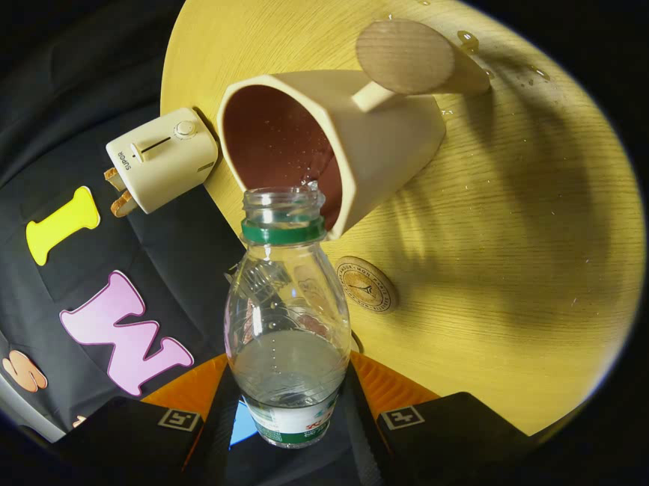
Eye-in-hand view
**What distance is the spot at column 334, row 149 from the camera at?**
7.2 cm

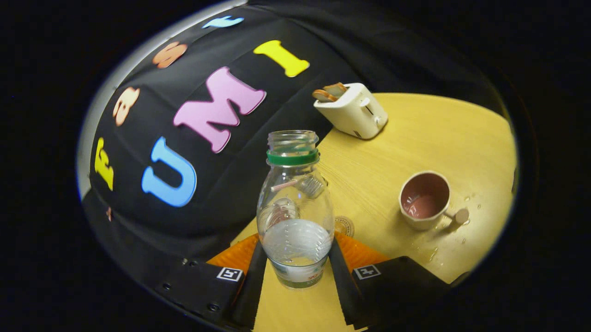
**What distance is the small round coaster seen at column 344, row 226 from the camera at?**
30.9 cm

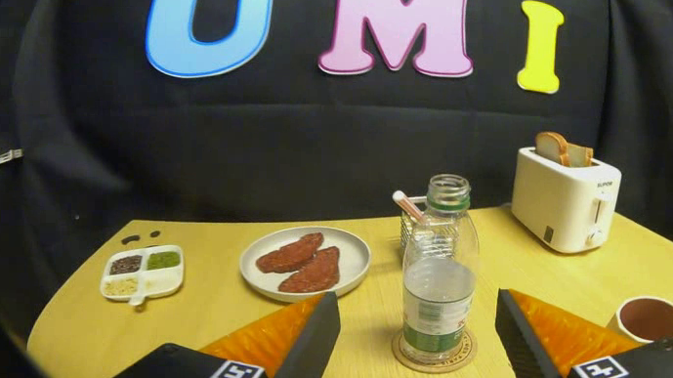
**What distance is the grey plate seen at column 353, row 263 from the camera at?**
47.7 cm

